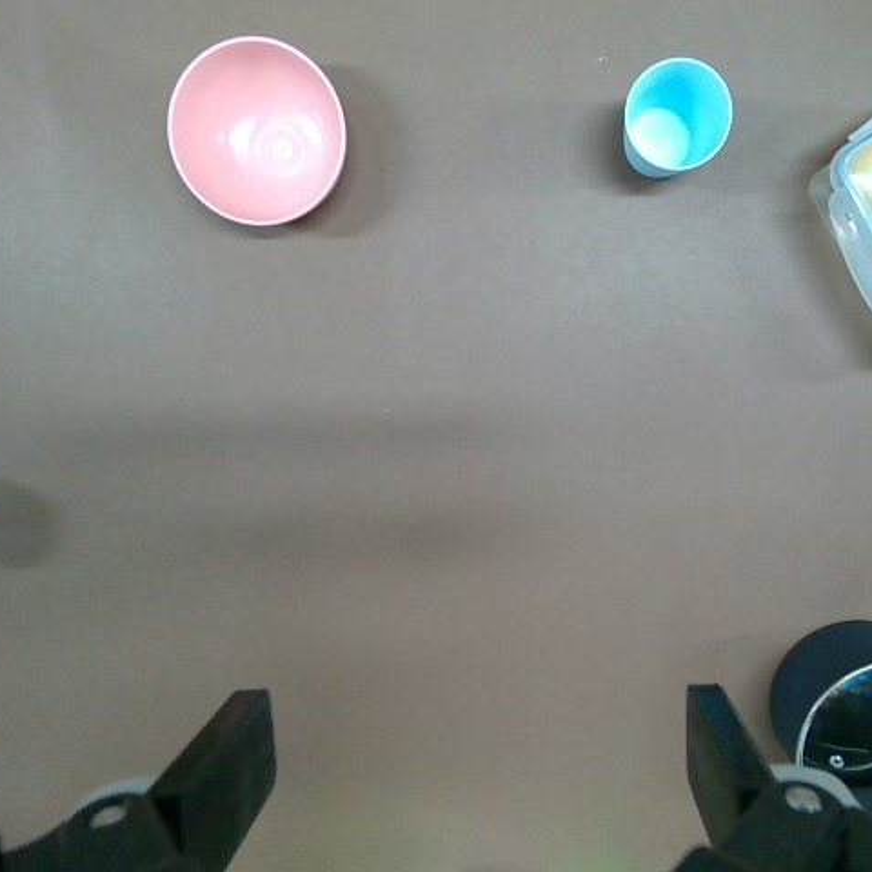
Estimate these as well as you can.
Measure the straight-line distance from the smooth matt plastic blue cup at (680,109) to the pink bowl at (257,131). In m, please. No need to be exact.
Around 0.34 metres, point to point.
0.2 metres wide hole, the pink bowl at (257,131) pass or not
yes
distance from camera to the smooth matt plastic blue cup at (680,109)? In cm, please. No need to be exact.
It's 56 centimetres away.
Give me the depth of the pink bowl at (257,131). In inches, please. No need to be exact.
It's about 22 inches away.
